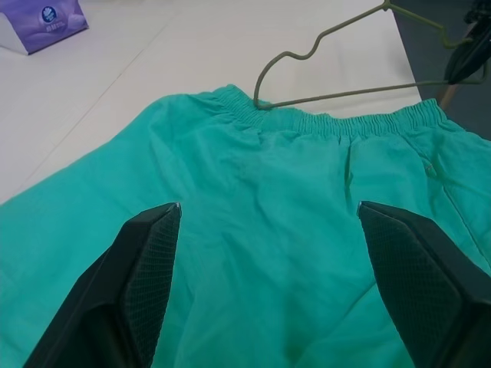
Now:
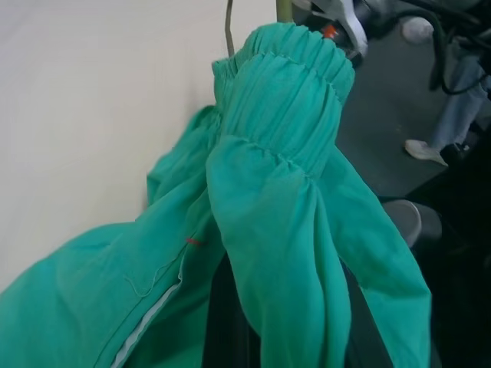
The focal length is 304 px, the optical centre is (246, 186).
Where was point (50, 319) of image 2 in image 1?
hidden
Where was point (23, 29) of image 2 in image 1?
[148, 51]
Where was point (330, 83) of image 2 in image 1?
moved
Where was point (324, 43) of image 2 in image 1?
moved
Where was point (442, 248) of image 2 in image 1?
out of view
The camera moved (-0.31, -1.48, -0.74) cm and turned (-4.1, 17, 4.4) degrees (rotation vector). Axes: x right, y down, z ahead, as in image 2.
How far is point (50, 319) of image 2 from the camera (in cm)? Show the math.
Same point in image 1: hidden, so can't triangulate
Estimated depth ≈ 13.6 cm
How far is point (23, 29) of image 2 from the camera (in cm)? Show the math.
Same point in image 1: (148, 51)
Lens distortion: too large to triangulate
Estimated depth ≈ 35.4 cm
